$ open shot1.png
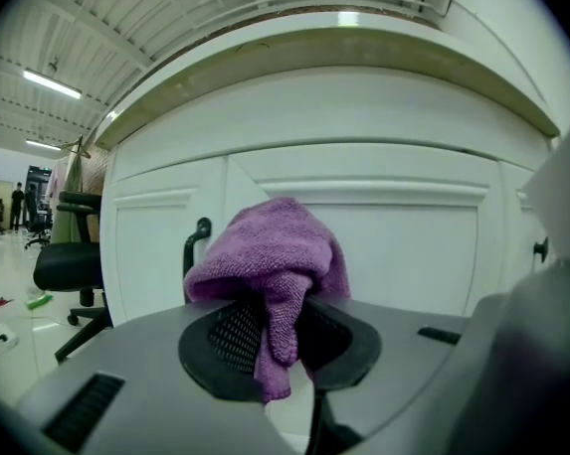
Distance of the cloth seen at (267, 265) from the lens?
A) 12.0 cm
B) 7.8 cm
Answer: B
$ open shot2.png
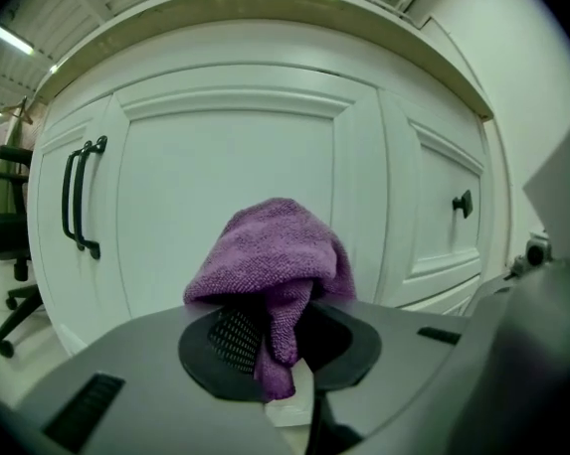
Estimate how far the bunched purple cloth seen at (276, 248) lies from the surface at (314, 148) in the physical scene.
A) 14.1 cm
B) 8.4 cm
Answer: B
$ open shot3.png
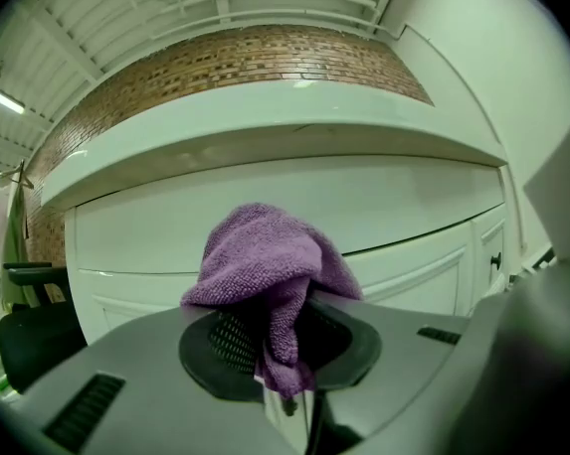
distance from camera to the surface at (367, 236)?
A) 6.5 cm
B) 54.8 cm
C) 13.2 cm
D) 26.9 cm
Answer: C
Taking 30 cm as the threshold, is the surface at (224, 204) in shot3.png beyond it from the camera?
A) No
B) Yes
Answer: A
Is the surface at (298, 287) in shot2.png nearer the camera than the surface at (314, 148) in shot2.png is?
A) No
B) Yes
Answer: B
